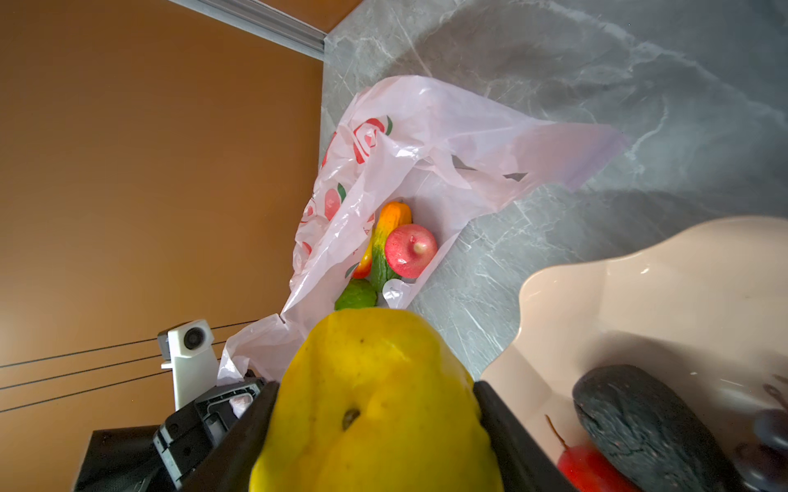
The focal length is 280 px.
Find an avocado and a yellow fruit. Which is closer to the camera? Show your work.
Avocado: pixel (644, 427), depth ≈ 15.4 cm
Yellow fruit: pixel (376, 426), depth ≈ 6.8 cm
Comparison: 6.8 < 15.4
Closer: yellow fruit
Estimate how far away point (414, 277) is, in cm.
33.4
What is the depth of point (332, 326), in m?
0.09
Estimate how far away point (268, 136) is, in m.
0.63
